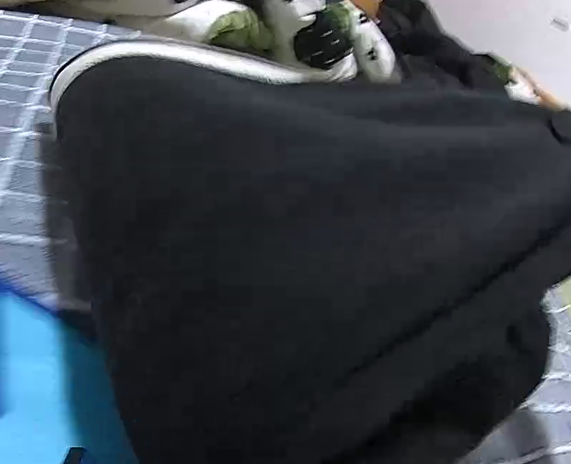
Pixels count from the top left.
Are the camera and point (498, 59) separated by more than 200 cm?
Nope.

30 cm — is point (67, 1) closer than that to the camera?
Nope.

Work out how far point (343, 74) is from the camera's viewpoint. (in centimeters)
Maybe 80.3 cm.

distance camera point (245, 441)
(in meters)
The depth is 0.079 m.

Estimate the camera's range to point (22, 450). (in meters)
Depth: 0.098 m.

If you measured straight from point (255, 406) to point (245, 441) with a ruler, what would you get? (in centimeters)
0.7 cm or so.

